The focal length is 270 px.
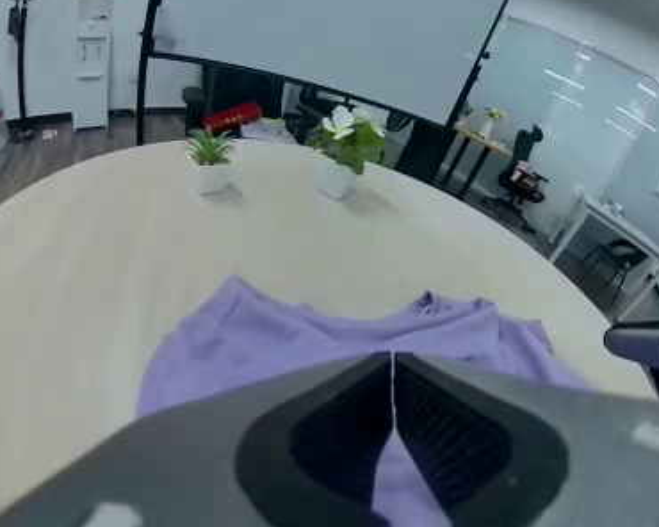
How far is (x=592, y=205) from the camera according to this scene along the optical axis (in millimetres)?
1557

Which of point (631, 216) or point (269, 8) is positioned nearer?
point (269, 8)

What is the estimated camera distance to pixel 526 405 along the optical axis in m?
0.059

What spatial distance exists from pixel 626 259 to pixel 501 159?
1894 mm

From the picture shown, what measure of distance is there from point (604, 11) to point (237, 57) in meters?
3.996

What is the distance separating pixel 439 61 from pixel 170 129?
2.251 meters

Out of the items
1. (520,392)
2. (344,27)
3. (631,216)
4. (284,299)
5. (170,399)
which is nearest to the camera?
(520,392)

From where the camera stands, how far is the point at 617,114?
63.99 inches

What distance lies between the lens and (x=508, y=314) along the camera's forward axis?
1.083 feet

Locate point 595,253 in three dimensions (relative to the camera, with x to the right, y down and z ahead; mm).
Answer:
(3027, -3, 2184)

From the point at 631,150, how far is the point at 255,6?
3720mm

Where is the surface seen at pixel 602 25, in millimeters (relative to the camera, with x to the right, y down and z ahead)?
(2979, -2656, 1303)

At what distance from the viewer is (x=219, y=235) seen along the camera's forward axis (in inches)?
12.44

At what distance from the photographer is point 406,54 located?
2.559 feet

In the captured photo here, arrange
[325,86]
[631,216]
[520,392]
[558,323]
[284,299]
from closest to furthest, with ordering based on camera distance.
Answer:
[520,392]
[284,299]
[558,323]
[325,86]
[631,216]

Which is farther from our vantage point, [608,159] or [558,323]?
[608,159]

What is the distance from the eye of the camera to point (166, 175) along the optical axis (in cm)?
37.4

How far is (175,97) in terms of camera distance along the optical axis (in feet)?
7.066

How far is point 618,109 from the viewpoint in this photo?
5.213 feet

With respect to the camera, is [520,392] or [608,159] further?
[608,159]

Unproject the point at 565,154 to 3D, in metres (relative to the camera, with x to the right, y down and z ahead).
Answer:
(2.734, -1.237, 2.218)

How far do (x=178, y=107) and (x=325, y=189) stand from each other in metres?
2.679

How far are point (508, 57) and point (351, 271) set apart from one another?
3.877 metres
